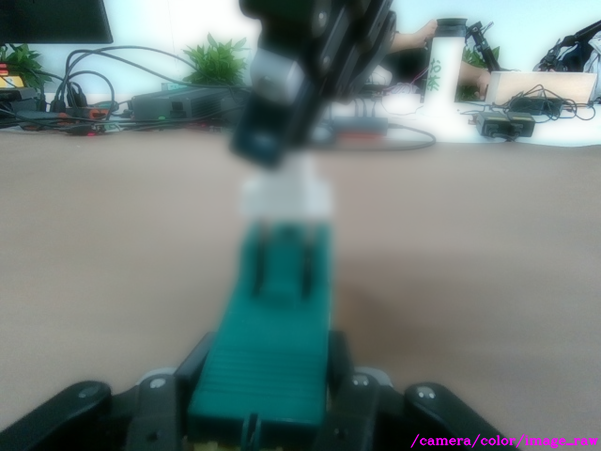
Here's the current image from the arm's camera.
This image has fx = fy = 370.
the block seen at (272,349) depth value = 135 mm.
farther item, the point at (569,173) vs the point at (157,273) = The point at (569,173).
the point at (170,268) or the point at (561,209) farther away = The point at (561,209).
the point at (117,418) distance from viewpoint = 106 mm.
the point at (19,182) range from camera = 396 mm.
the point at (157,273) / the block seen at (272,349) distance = 133 mm.
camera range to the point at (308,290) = 166 mm.
